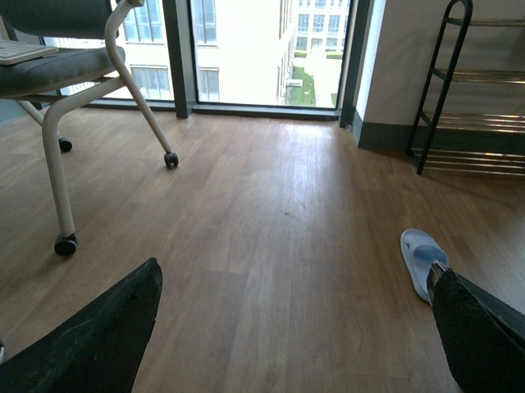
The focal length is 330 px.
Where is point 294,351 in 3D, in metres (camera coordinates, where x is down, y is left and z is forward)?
(0.278, -0.060, 0.602)

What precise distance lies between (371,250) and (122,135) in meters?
1.213

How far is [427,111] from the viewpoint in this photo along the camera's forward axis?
47.63 inches

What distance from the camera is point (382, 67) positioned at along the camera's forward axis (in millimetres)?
1154

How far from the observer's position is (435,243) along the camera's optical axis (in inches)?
31.27

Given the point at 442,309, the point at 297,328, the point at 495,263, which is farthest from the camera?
the point at 495,263

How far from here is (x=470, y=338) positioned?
79mm

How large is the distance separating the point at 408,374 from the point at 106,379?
24.75 inches

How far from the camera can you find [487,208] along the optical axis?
38.50 inches

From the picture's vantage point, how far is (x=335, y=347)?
60.6 cm

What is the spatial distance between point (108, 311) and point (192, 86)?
1782 millimetres

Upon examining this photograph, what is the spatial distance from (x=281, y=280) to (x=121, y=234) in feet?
1.487

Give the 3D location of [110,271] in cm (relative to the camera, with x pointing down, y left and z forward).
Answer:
(16.6, 35.3, 76.0)

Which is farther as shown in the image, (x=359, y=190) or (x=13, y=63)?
(x=359, y=190)

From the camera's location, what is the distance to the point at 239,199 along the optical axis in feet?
3.379

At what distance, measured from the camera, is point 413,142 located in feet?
4.201

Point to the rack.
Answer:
(484, 75)

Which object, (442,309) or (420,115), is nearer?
(442,309)
